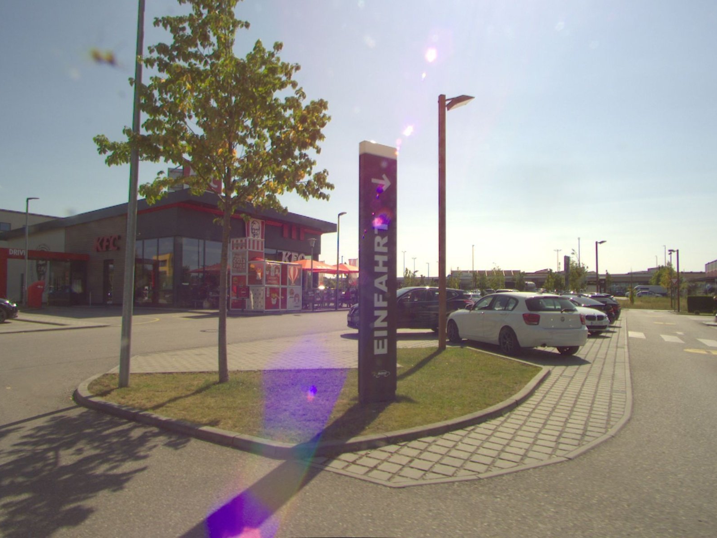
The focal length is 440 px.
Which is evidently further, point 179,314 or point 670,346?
point 179,314

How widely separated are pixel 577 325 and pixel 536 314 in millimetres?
994

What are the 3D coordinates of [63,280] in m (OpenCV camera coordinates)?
(-20.31, 0.75, 29.58)

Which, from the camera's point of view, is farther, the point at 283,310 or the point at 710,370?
the point at 283,310

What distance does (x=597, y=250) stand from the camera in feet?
132

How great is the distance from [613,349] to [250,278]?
649 inches

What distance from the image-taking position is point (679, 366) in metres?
9.33

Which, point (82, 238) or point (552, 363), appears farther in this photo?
point (82, 238)

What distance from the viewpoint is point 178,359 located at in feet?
29.1

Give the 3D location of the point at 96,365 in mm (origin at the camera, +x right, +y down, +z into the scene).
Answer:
(-4871, 1717, 7975)

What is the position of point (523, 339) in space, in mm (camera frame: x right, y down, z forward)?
(3645, 1495, 9844)

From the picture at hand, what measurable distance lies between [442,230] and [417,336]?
5.06 m

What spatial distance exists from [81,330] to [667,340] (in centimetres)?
1926

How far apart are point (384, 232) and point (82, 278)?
31988 mm

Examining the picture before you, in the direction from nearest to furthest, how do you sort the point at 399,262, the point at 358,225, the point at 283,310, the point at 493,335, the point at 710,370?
the point at 358,225 < the point at 399,262 < the point at 710,370 < the point at 493,335 < the point at 283,310

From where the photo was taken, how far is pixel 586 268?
1845 inches

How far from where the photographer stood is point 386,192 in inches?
213

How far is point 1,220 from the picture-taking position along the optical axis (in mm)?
48330

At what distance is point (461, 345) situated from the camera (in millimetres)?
12227

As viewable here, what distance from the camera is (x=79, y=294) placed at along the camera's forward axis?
29.5 meters

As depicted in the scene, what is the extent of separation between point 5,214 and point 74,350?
5228 cm

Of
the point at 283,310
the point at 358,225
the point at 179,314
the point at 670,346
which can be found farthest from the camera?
the point at 283,310

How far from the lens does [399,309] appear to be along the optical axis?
5506 mm
